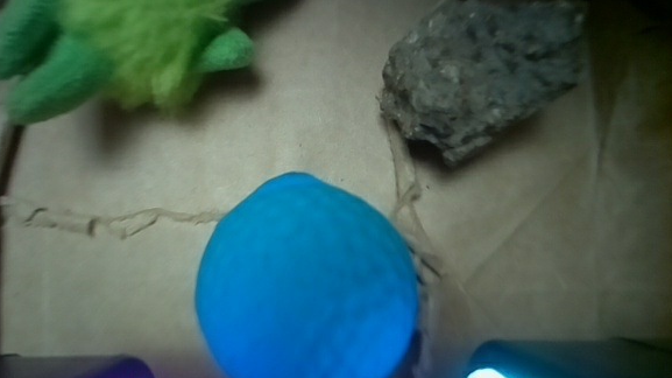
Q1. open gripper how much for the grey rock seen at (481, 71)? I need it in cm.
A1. Something like 3.9 cm.

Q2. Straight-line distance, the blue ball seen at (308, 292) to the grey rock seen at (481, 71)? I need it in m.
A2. ~0.054 m

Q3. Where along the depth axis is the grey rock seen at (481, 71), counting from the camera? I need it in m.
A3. The grey rock seen at (481, 71) sits about 0.071 m away.

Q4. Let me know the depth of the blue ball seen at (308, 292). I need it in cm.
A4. 5.7 cm from the camera.

